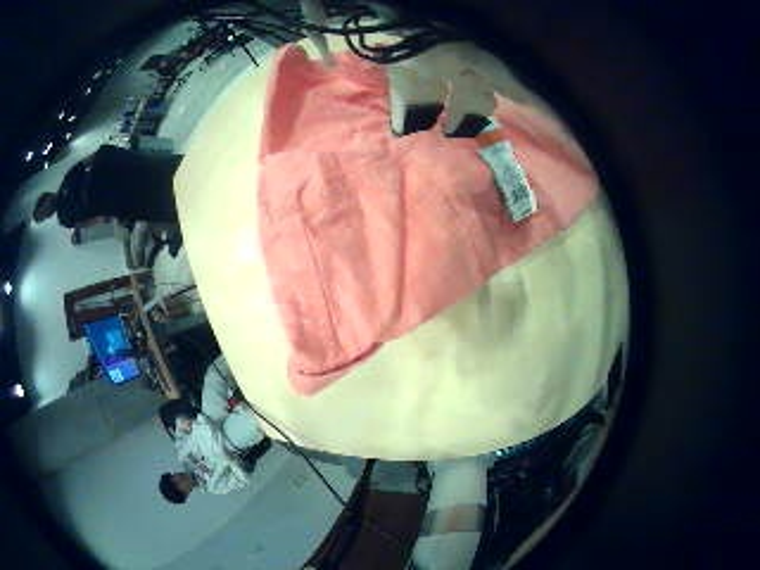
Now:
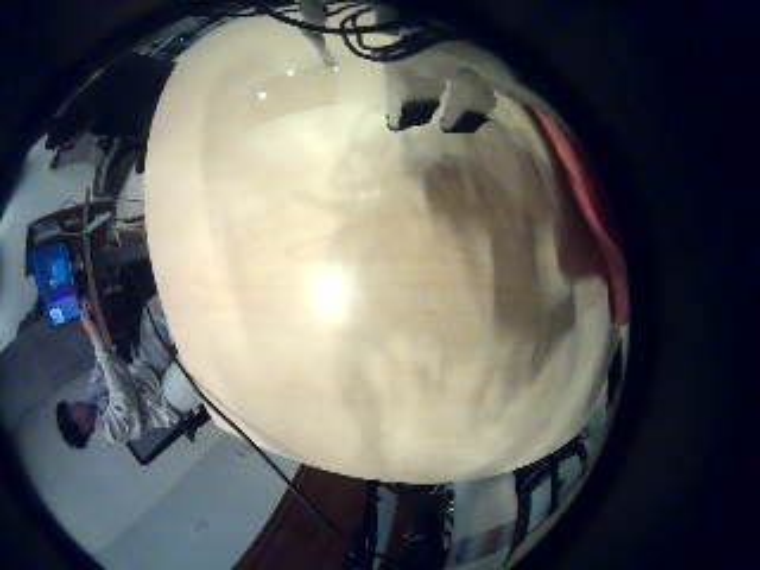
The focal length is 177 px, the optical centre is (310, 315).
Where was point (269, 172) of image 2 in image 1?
[267, 314]
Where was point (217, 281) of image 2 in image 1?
[259, 354]
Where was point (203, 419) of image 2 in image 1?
[262, 450]
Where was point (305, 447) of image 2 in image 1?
[317, 435]
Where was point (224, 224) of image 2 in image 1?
[257, 332]
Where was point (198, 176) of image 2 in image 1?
[238, 309]
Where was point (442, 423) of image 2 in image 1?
[368, 409]
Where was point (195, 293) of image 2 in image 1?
[250, 359]
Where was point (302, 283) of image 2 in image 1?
[290, 354]
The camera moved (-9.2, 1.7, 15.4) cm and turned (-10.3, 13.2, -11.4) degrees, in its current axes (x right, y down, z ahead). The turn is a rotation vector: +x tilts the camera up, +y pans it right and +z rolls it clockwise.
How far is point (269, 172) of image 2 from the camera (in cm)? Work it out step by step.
In image 1: (267, 314)
Lens distortion: too large to triangulate
Estimated depth ~ 8.3 cm
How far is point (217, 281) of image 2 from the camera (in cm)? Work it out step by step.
In image 1: (259, 354)
Lens distortion: too large to triangulate
Estimated depth ~ 12.8 cm
